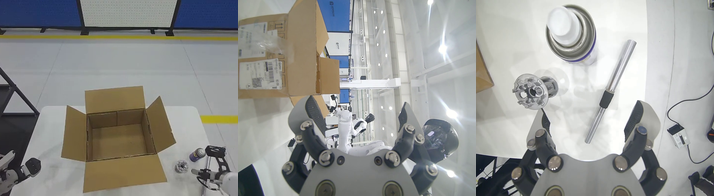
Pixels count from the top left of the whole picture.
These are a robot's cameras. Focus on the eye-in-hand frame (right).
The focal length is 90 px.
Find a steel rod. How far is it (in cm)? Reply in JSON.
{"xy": [619, 68], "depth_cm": 16.3}
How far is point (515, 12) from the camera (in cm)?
14.9
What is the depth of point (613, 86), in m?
0.175
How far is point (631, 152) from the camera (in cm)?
6.7
